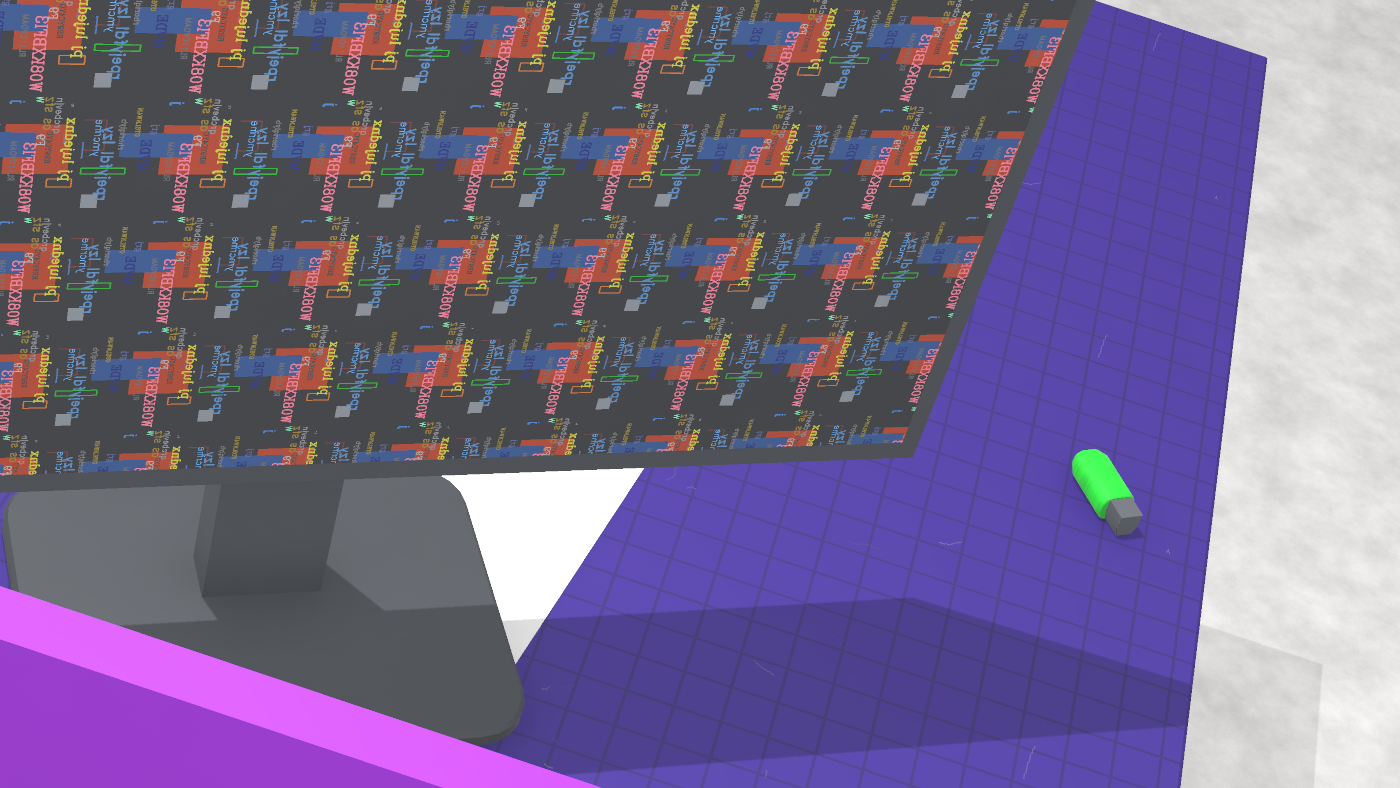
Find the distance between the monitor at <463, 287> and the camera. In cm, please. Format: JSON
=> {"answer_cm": 117}
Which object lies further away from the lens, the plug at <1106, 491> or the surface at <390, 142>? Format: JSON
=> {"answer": "plug at <1106, 491>"}
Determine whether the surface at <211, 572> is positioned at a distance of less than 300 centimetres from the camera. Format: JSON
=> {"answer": true}
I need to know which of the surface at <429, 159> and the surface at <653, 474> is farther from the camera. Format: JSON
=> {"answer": "surface at <653, 474>"}
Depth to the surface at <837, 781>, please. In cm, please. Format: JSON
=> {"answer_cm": 130}
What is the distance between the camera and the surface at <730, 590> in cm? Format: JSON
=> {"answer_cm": 138}
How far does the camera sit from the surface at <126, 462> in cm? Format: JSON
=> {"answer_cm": 119}
